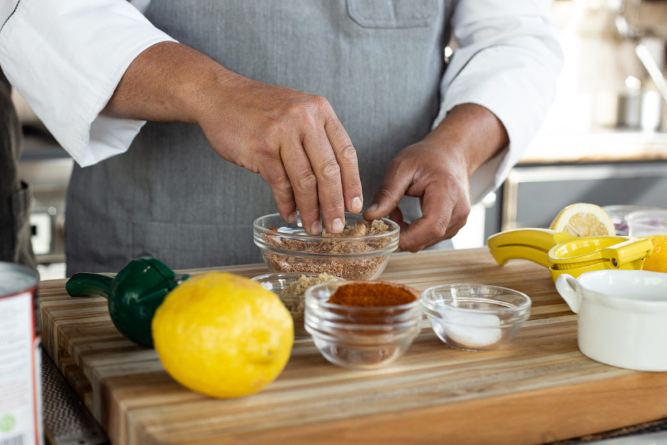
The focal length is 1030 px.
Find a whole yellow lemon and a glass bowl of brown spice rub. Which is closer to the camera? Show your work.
Whole yellow lemon: at (222, 335), depth ≈ 65.8 cm
Glass bowl of brown spice rub: at (327, 247), depth ≈ 90.7 cm
Depths: 65.8 < 90.7
Answer: whole yellow lemon
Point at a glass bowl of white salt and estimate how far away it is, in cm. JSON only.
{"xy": [474, 313], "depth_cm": 75.7}
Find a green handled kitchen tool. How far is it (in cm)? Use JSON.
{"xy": [129, 294], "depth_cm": 74.3}
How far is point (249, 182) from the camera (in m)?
1.113
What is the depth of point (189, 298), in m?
0.677
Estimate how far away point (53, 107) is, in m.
0.940
